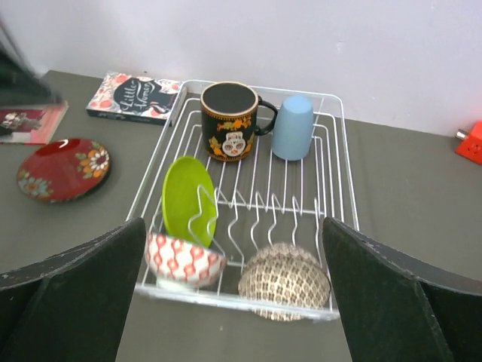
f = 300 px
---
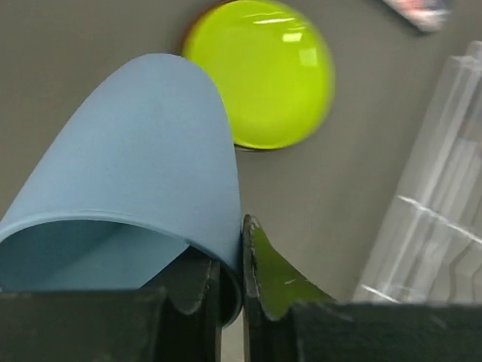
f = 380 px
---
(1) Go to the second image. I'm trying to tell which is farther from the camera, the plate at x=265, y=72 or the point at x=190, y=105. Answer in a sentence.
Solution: Measured from the camera, the farther of the plate at x=265, y=72 and the point at x=190, y=105 is the plate at x=265, y=72.
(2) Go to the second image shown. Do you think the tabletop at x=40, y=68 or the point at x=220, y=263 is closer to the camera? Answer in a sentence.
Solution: Between the tabletop at x=40, y=68 and the point at x=220, y=263, the one more in the foreground is the point at x=220, y=263.
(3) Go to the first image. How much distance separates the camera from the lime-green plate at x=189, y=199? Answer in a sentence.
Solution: The camera is separated from the lime-green plate at x=189, y=199 by 44.0 centimetres.
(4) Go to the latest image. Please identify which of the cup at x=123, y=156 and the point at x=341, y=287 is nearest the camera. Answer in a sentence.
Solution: Between the cup at x=123, y=156 and the point at x=341, y=287, the lens is nearest to the cup at x=123, y=156.
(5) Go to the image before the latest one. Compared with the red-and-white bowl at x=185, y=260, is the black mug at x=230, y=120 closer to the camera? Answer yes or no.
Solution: no
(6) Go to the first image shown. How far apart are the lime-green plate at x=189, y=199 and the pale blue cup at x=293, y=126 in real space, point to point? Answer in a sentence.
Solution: The lime-green plate at x=189, y=199 and the pale blue cup at x=293, y=126 are 23.6 centimetres apart.
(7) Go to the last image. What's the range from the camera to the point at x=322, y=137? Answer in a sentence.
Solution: Seen from the camera, the point at x=322, y=137 lies at a depth of 43.1 centimetres.
